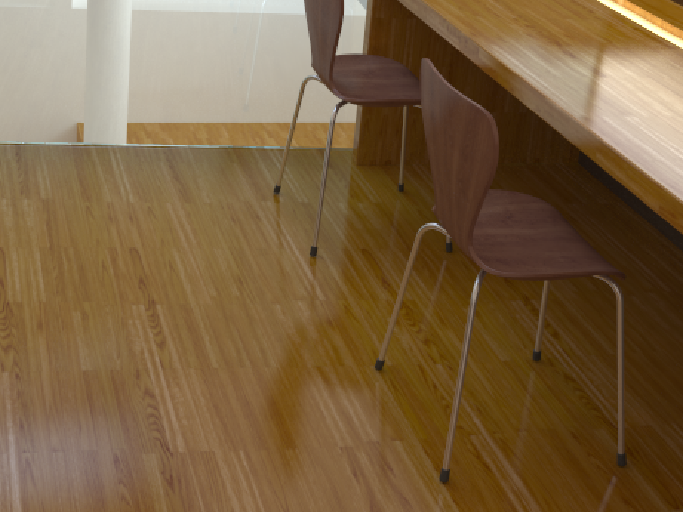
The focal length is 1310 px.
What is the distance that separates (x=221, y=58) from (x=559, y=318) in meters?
1.33

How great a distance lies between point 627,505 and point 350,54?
5.08 feet

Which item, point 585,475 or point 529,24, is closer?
point 585,475

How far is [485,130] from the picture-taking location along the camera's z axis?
2186 millimetres

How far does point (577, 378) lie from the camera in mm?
2821

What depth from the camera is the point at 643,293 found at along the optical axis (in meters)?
3.24

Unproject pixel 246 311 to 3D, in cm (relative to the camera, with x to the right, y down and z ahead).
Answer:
(-21, 12, 296)

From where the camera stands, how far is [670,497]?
2.44 metres

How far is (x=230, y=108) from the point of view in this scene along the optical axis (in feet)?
12.7

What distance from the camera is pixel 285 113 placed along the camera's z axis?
153 inches

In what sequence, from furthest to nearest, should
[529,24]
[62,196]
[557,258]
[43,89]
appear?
1. [43,89]
2. [62,196]
3. [529,24]
4. [557,258]

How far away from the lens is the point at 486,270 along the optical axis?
91.7 inches

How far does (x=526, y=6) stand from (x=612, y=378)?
40.7 inches

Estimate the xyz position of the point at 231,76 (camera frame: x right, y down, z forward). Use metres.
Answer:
(-0.32, -0.53, 3.82)

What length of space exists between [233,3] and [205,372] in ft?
4.59

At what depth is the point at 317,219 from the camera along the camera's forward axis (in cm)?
324

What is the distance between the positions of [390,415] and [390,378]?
0.48 ft

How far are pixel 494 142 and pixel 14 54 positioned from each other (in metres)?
1.94

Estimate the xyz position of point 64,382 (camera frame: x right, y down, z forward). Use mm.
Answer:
(-543, 246, 2621)

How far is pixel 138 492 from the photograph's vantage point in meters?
2.31

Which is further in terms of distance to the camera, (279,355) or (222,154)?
(222,154)

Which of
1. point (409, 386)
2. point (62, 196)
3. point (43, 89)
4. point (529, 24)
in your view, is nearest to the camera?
point (409, 386)

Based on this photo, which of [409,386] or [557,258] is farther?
[409,386]
